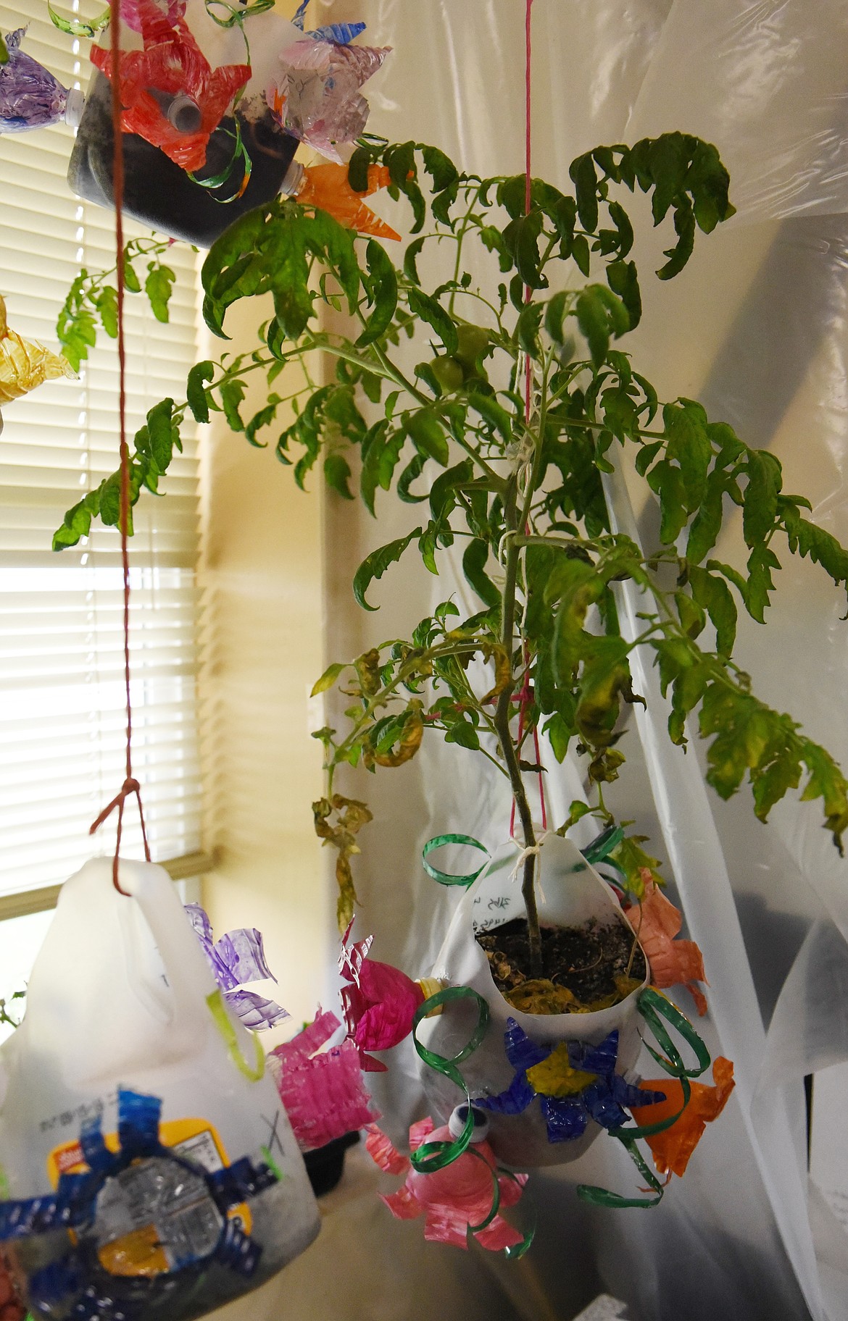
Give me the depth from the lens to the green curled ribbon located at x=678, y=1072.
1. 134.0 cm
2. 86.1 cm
2. 86.1 cm

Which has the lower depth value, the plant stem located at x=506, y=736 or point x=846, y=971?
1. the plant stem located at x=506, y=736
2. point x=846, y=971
1. the plant stem located at x=506, y=736

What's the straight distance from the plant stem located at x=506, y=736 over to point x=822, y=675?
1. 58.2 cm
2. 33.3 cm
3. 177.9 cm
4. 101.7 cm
2. 33.3 cm

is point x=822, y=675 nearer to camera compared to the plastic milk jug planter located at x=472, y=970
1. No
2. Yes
1. No

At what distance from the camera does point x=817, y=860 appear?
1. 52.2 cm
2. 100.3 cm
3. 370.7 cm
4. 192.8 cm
2. 100.3 cm

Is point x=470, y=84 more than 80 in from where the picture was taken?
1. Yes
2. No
2. No

